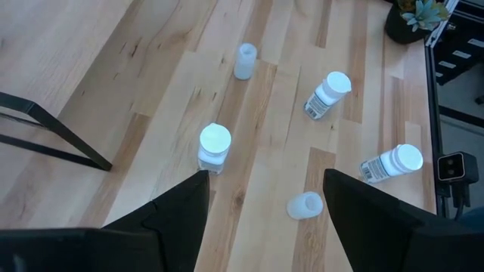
How far from the camera would you say the labelled bottle located at [215, 138] is?

30.4 centimetres

Should the TCP slide left or right to align with the labelled bottle located at [215, 138]?

left

how much further forward from the gripper tips to the white bottle located at [331, 90]

27.5 centimetres

What's the sideways correction so the jaws line up with the white bottle located at [331, 90]?

right by 12.0 centimetres

